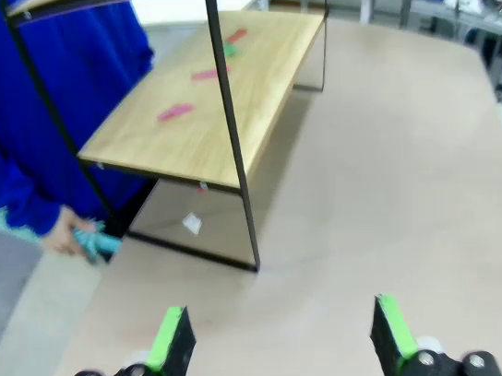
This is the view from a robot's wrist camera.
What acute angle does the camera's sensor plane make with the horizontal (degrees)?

41

